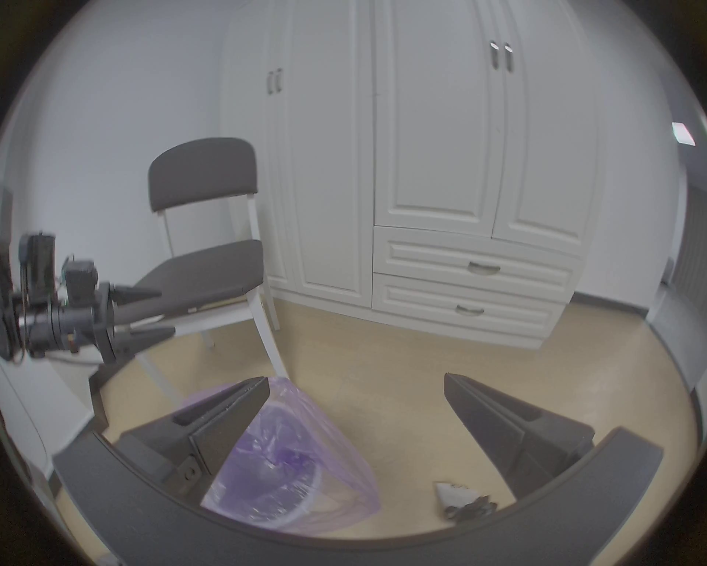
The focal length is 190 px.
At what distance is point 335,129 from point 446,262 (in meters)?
0.59

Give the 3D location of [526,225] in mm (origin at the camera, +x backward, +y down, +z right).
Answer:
(-462, -183, 545)

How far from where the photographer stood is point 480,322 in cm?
67.1

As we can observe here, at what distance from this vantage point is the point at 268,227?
840mm

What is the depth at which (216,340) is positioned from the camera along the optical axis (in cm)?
76.5

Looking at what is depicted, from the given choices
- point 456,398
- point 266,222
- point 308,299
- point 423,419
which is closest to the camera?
point 456,398

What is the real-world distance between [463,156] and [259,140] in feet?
2.58

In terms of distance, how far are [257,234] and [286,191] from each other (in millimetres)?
238

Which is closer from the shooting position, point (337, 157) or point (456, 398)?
point (456, 398)

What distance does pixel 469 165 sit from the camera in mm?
458

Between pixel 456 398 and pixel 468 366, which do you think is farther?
pixel 468 366

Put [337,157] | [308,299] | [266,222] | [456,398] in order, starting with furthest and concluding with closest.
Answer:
1. [308,299]
2. [266,222]
3. [337,157]
4. [456,398]

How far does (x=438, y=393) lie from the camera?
54.5 cm

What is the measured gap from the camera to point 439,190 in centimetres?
52.7

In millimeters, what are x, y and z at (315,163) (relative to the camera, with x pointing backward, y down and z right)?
(-625, -439, -140)

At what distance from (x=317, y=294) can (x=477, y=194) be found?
777mm

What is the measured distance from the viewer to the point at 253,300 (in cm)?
36.0

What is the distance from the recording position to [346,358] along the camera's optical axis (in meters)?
0.70

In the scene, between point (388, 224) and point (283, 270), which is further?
point (283, 270)

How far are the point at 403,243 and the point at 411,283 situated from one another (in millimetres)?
161

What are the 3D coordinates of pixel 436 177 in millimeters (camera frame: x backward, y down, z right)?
(-512, -325, 253)

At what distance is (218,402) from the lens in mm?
53

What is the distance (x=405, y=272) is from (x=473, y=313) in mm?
316
